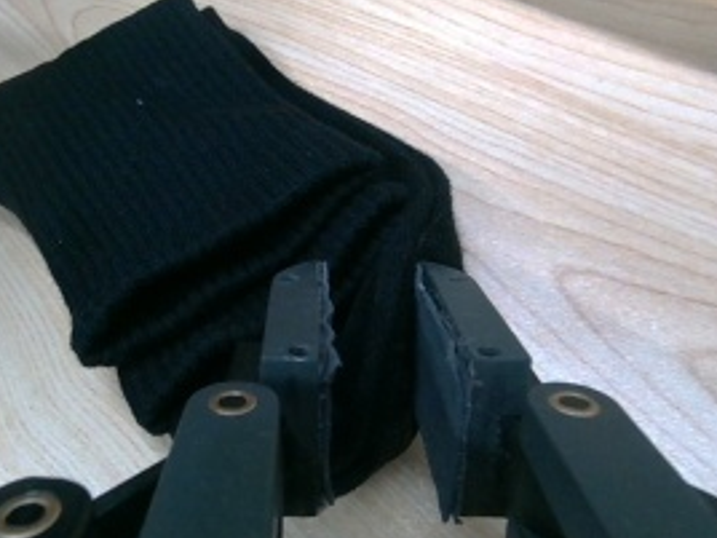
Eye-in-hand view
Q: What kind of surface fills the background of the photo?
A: A pale wood-grain surface
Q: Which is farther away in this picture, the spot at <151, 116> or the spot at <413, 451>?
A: spot at <151, 116>
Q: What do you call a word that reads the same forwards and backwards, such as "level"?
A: A word that reads the same in both directions is called a palindrome.
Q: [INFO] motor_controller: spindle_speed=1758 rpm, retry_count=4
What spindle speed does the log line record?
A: The log line records a spindle speed of 1758 rpm.
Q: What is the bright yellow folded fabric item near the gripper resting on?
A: The folded fabric item is black, not bright yellow, and it rests on a light wood-grain surface.
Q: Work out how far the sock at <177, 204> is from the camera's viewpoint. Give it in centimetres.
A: 12.0
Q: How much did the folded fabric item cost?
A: The photo can't show what it cost, so I can't tell.
